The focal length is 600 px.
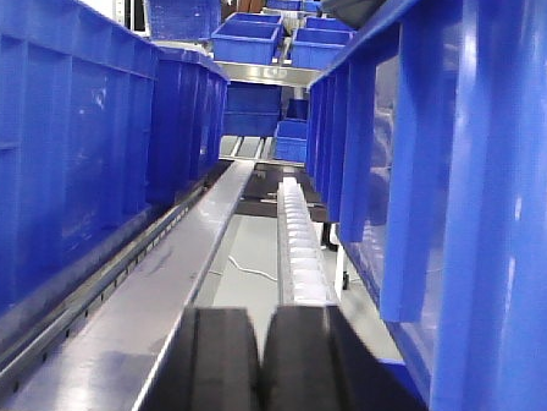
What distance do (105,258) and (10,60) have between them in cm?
22.0

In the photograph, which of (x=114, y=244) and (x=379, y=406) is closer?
(x=379, y=406)

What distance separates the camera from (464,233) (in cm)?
19.6

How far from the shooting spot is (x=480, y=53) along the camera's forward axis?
0.598 feet

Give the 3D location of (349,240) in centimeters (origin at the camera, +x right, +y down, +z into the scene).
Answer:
(6.1, 2.8, 48.3)

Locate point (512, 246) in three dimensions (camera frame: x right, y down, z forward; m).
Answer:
(0.070, 0.012, 0.181)

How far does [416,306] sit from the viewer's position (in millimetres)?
276

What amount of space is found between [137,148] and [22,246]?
0.871ft

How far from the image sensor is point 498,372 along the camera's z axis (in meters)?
0.19

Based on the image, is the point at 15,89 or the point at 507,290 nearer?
the point at 507,290

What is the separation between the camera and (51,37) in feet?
1.02

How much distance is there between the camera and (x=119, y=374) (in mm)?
257

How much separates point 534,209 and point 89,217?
321 millimetres

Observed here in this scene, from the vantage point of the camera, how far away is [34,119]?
30.4cm

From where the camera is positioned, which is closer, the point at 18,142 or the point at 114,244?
the point at 18,142

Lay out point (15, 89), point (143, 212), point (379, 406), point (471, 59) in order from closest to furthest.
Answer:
point (379, 406) < point (471, 59) < point (15, 89) < point (143, 212)

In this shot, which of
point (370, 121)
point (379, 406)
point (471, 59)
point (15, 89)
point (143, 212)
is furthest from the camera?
point (143, 212)

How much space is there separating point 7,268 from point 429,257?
0.654ft

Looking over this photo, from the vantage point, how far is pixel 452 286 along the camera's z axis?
0.668ft

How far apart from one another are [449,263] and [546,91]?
0.06 metres

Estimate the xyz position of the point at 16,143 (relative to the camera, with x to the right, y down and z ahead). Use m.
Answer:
(-0.123, -0.030, 0.285)

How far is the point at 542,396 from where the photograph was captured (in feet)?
0.63

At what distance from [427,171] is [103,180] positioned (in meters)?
0.28
